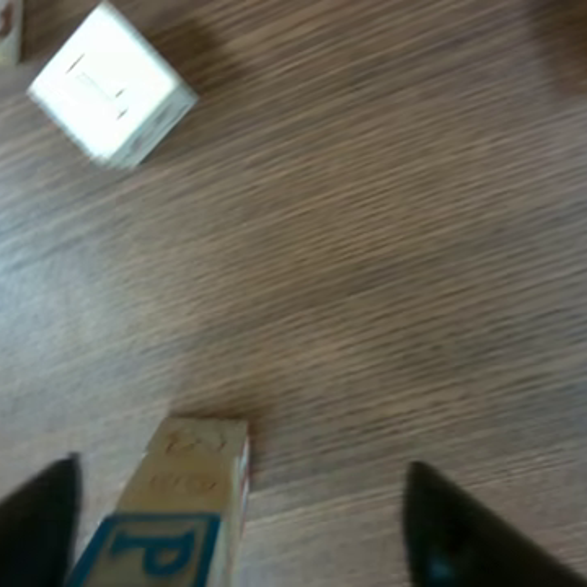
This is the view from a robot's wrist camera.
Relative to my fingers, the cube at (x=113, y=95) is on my left.
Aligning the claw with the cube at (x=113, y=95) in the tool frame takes 3.5 cm to the left and 6.0 cm up.
